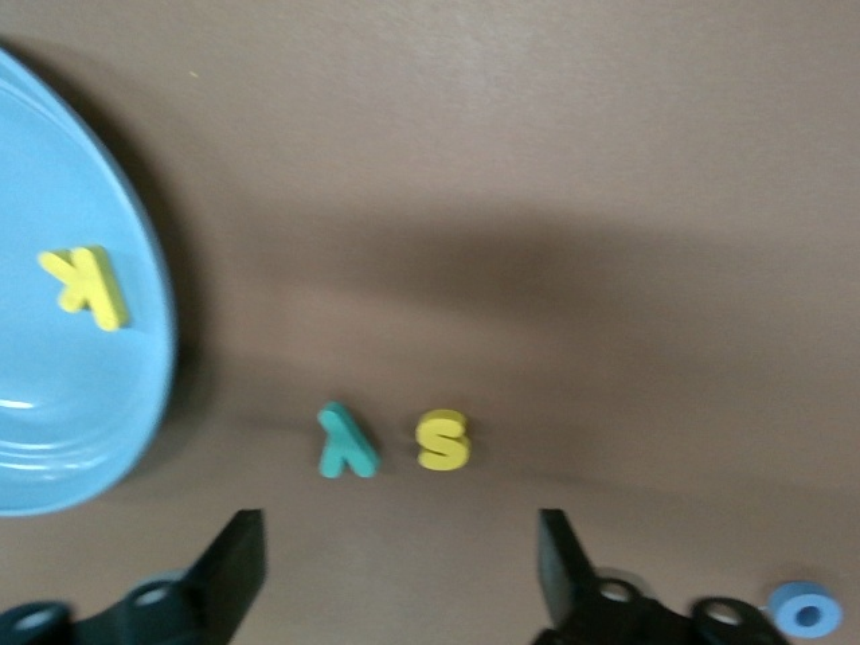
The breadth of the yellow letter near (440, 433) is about 21 millimetres.
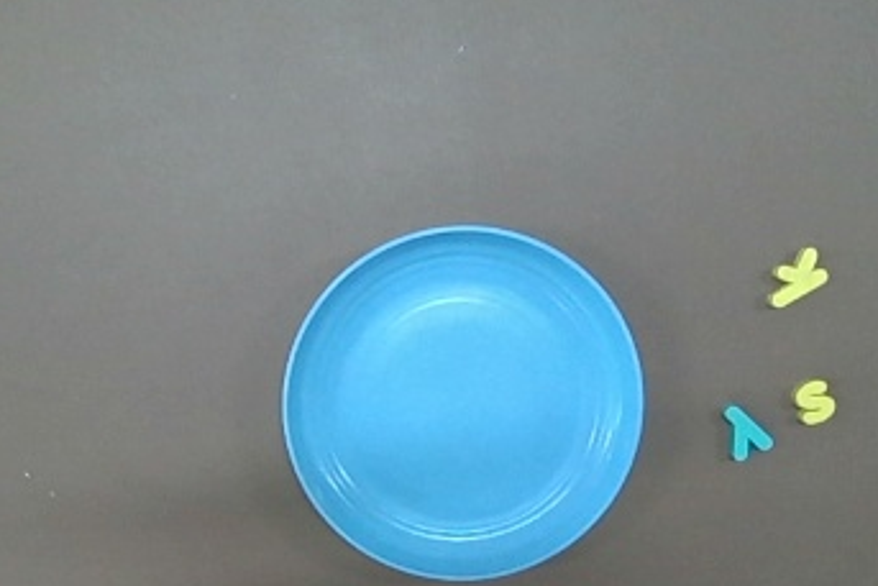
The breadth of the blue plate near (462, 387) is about 195 millimetres.
